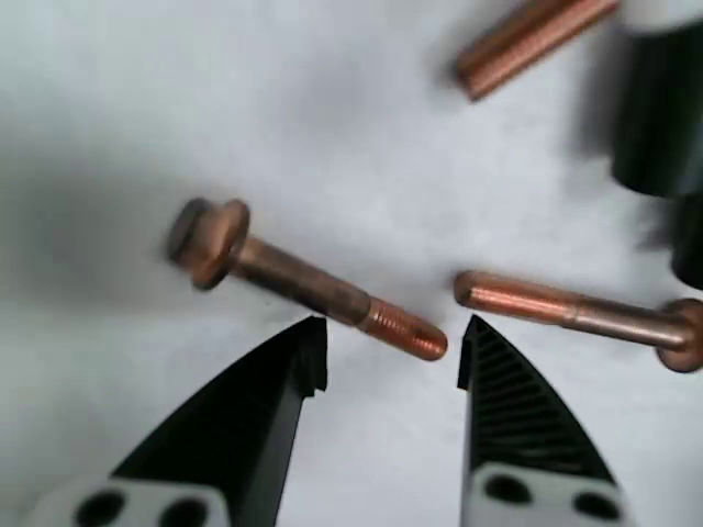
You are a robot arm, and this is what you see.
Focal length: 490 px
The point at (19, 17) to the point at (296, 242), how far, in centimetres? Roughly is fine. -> 7
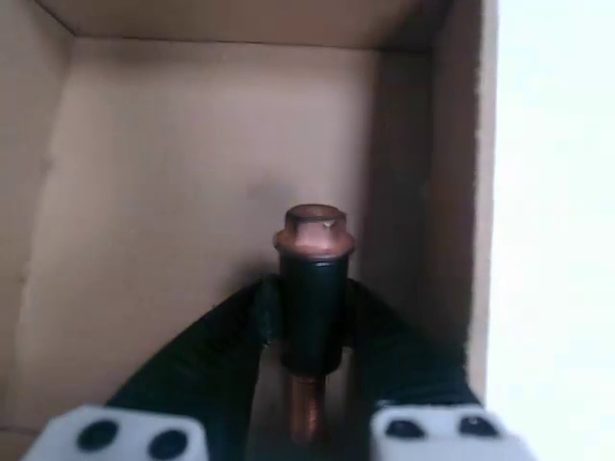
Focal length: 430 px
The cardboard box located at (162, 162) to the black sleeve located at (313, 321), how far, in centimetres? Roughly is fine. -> 9
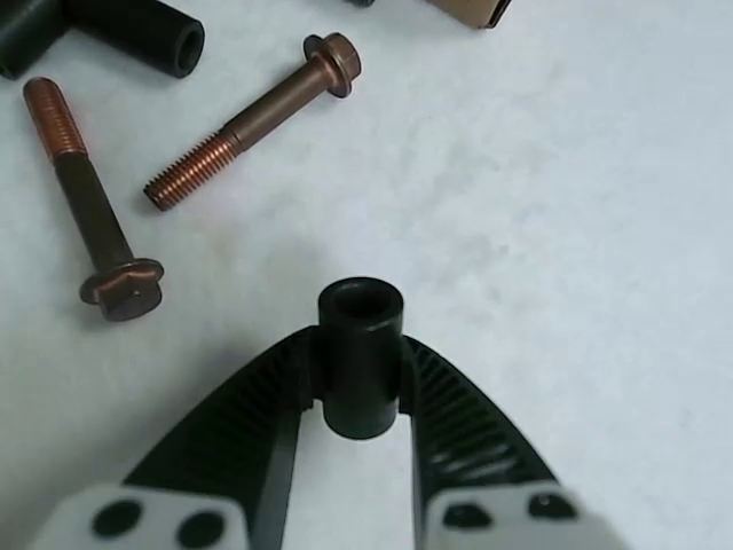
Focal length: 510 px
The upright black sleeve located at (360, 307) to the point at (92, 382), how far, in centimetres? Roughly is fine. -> 7
